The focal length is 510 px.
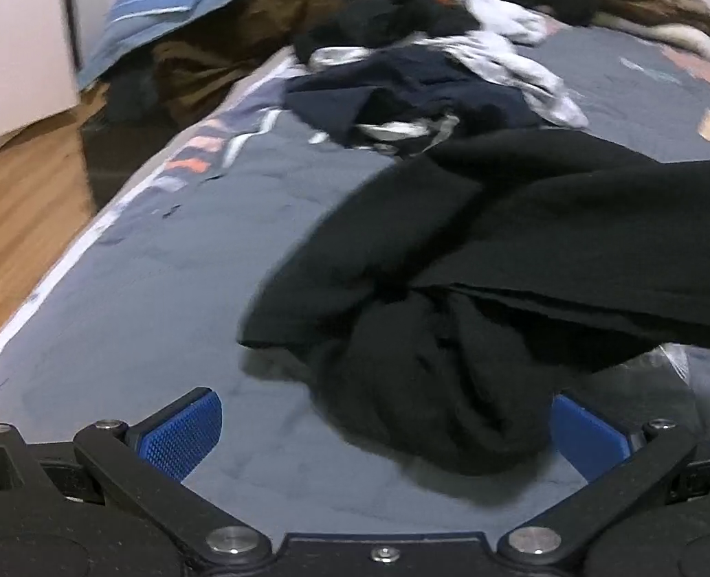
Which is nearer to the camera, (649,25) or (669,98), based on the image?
(669,98)

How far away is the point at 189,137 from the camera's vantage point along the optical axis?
68.0 cm

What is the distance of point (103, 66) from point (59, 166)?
0.58m

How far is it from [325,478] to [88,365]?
0.697 ft

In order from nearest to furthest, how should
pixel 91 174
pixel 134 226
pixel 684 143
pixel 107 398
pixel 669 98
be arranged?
pixel 107 398 < pixel 134 226 < pixel 684 143 < pixel 669 98 < pixel 91 174

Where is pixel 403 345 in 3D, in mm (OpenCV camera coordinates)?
(29, 35, 310)

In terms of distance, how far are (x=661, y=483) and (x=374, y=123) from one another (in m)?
0.58

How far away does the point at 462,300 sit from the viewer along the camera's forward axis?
0.976ft

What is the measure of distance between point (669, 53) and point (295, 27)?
3.443ft

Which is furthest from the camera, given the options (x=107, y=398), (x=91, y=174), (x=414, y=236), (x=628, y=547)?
(x=91, y=174)

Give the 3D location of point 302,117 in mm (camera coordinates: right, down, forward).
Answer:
(-71, -225, 652)

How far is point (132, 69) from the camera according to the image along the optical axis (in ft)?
3.06

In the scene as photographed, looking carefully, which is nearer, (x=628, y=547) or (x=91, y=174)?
(x=628, y=547)

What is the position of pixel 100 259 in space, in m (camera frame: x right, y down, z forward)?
(-0.251, -0.026, 0.463)

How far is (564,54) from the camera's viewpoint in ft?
3.28

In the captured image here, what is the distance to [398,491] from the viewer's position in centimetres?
32.4

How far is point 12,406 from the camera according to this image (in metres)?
0.34

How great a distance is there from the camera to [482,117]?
592 millimetres

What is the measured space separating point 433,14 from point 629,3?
3.303 feet

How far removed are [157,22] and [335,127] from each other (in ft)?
1.83

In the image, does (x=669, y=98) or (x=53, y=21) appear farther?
(x=53, y=21)

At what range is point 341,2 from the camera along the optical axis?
1.16 meters

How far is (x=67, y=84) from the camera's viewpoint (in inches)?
56.96
